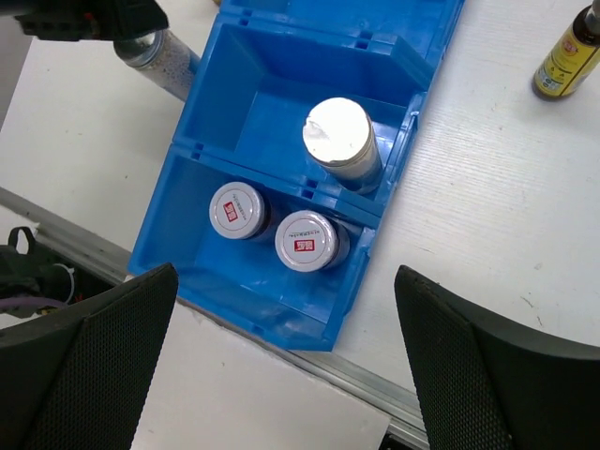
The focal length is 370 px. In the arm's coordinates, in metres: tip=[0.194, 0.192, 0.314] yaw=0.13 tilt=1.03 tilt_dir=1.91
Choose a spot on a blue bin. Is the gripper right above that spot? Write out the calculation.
Blue bin: at (263, 121)
Where the gripper would land: (376, 271)
Offset right in the image ≈ -0.145 m
Offset up in the image ≈ 0.197 m
Image right, in the arm's axes = (cos(yaw), sin(yaw)) = (cos(0.13), sin(0.13)) = (0.992, 0.130)
Image up, in the arm's axes = (-sin(yaw), cos(yaw)) = (-0.130, 0.992)
Move = offset right * image right + offset up * image up = -0.145 * (0.992, 0.130) + 0.197 * (-0.130, 0.992) = (-0.169, 0.177) m
Goal = tip + move = (0.194, 0.192) + (-0.169, 0.177) = (0.025, 0.369) m
Distance to move = sqrt((-0.169)^2 + 0.177^2) = 0.245 m
Lined up (within 0.02 m)? 0.245 >= 0.02, so no
